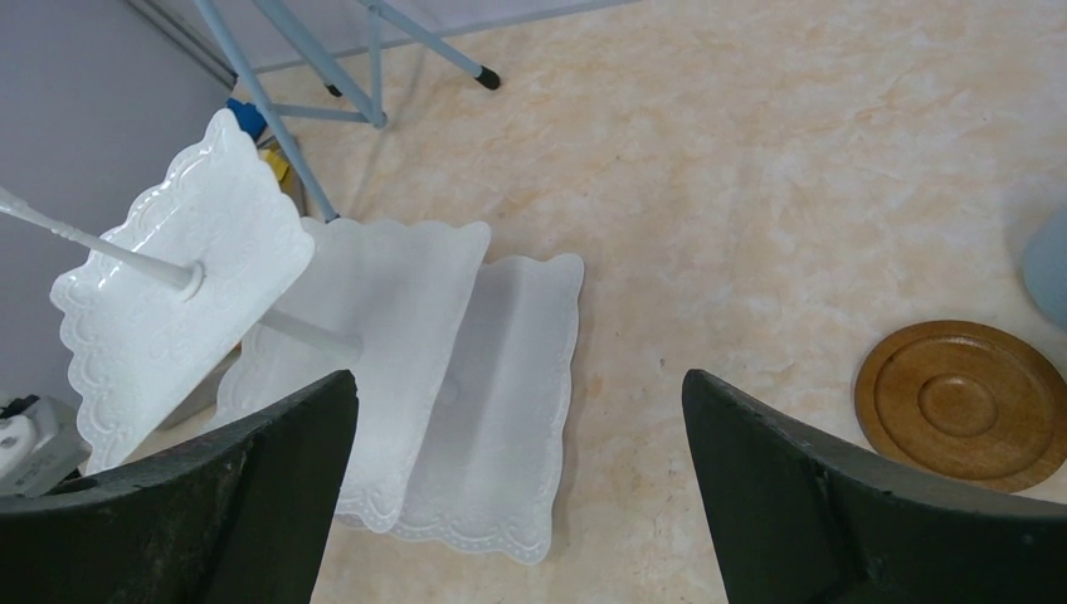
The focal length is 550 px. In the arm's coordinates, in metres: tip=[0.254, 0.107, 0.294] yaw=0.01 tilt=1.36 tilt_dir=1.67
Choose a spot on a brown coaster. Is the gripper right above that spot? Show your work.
Brown coaster: at (961, 393)
Where the gripper would land: (680, 505)
Gap right in the picture ≈ 0.183 m
Gap up in the picture ≈ 0.057 m
Picture right, in the arm's axes = (cos(yaw), sin(yaw)) = (cos(0.01), sin(0.01)) = (1.000, 0.010)
Picture up, in the arm's axes = (-sin(yaw), cos(yaw)) = (-0.010, 1.000)
Move = gap right * picture right + gap up * picture up = 0.183 * (1.000, 0.010) + 0.057 * (-0.010, 1.000) = (0.182, 0.059) m
Target = tip + move = (0.254, 0.107) + (0.182, 0.059) = (0.436, 0.166) m
Length of the move = sqrt(0.182^2 + 0.059^2) = 0.191 m
Lined up (within 0.02 m)? 0.191 >= 0.02, so no
